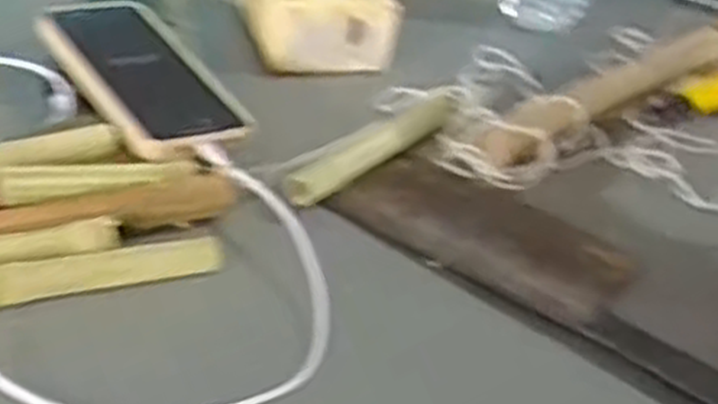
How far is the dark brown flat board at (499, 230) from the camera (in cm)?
56.9
